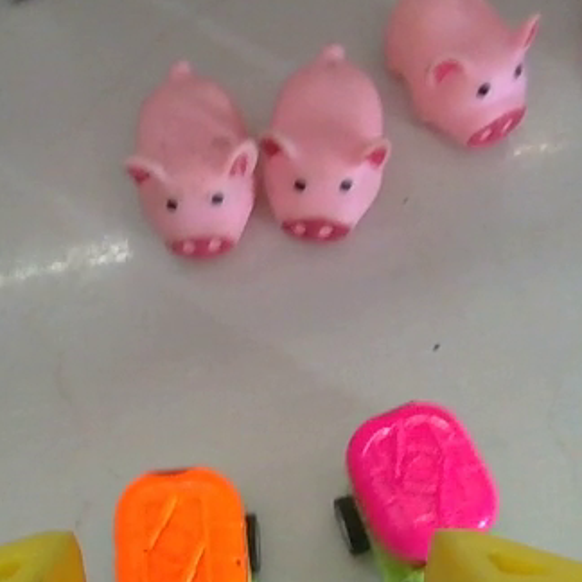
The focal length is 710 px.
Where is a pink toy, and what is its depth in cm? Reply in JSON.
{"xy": [453, 52], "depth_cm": 17.8}
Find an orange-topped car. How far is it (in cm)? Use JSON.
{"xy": [187, 543], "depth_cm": 13.1}
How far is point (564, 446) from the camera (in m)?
0.17
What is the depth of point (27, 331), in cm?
18.8
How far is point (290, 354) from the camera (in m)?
0.18
